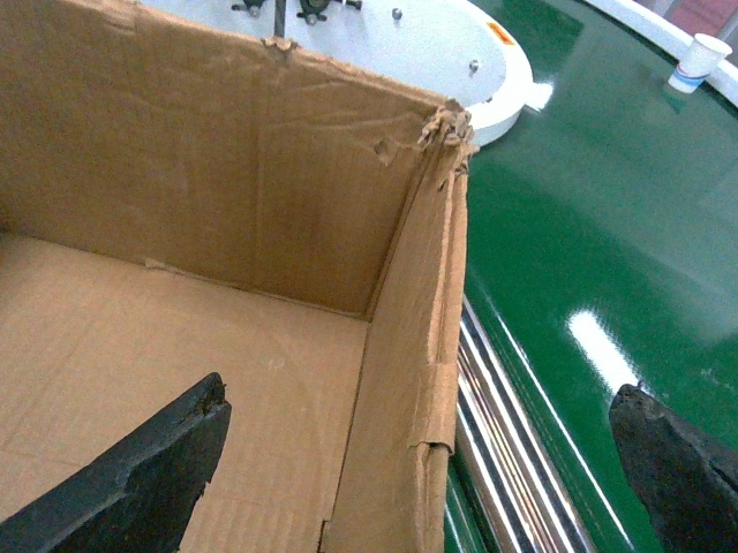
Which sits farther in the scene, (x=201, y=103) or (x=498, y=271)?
(x=498, y=271)

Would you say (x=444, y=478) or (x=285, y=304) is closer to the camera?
(x=444, y=478)

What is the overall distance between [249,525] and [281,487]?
0.089 feet

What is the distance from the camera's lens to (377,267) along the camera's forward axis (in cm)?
32.5

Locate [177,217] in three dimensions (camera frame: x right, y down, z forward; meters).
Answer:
(-0.137, -0.047, 0.318)

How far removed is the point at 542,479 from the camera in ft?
1.124

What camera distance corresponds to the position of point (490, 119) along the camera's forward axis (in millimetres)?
598

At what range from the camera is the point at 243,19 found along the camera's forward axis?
868mm

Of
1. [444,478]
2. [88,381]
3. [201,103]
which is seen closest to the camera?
[444,478]

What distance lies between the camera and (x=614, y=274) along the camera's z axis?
1.718 ft

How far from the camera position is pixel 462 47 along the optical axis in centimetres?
85.0

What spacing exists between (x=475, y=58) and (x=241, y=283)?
677mm

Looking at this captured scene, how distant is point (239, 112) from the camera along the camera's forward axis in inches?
9.84

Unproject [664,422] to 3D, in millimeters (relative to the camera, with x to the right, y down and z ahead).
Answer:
(52, 25, 84)

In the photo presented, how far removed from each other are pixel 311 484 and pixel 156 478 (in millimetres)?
236

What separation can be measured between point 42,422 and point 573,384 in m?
0.396

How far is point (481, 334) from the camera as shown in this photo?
1.371ft

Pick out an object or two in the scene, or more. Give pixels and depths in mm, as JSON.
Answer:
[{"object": "paper cup", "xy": [700, 63], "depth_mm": 899}]
